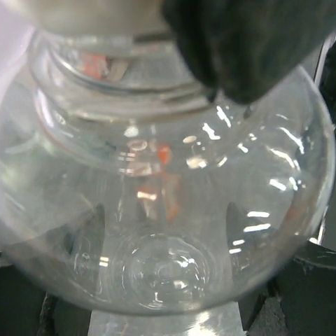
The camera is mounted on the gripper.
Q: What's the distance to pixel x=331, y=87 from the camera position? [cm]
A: 47.6 cm
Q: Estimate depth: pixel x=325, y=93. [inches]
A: 19.6 in
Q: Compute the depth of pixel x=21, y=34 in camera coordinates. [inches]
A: 29.4 in
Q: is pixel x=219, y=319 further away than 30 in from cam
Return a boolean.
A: False
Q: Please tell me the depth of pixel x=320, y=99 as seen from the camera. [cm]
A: 50.6 cm
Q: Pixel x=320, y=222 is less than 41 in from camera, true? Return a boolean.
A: True
